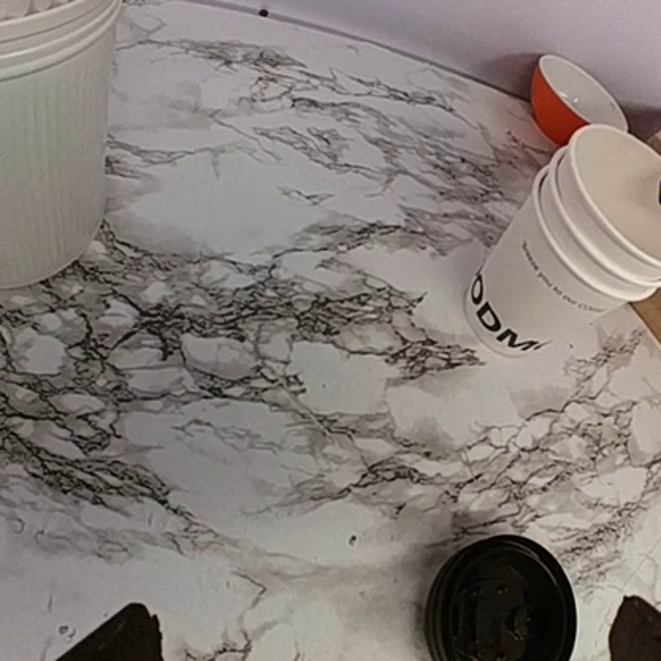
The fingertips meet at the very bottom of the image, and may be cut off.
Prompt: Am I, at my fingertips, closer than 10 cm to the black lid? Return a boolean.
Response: false

